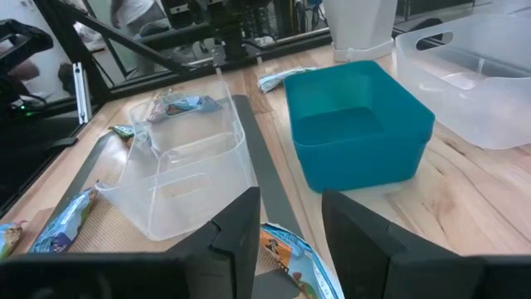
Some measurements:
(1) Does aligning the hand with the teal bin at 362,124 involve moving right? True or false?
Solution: true
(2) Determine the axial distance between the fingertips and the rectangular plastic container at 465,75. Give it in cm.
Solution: 31.5 cm
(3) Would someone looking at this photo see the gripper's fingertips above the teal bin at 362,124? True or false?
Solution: false
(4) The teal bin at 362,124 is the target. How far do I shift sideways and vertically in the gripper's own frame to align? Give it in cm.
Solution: 11.8 cm right, 3.9 cm down
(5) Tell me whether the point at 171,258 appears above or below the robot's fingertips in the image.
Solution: below
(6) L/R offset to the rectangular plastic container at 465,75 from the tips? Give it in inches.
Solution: 11.2 in right
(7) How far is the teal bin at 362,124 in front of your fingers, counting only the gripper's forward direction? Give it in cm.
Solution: 26.1 cm
